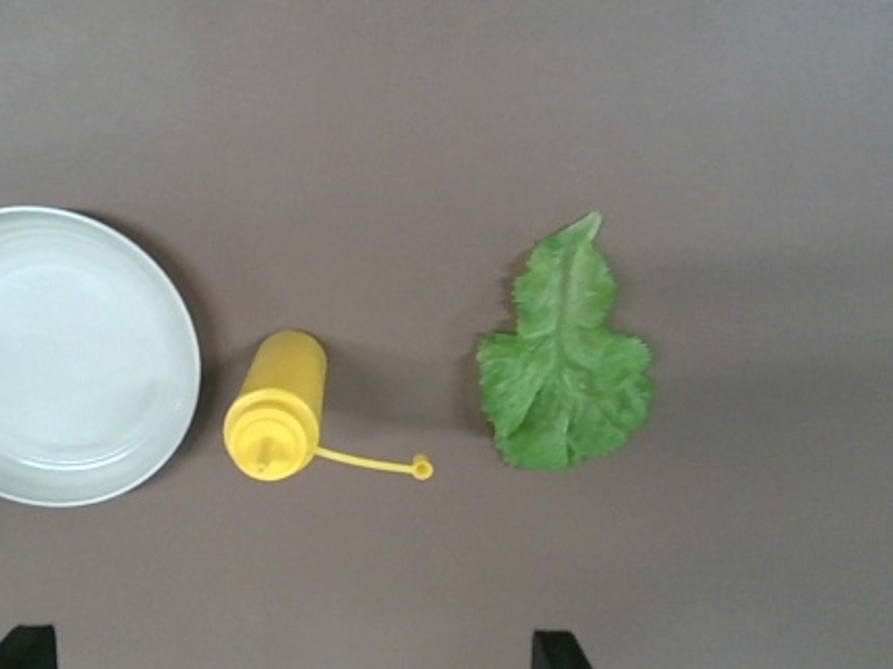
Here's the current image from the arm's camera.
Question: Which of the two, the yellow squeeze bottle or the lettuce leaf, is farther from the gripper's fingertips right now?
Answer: the lettuce leaf

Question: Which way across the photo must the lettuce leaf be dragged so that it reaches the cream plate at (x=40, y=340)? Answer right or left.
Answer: left

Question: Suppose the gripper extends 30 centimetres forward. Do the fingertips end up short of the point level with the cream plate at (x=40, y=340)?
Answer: yes

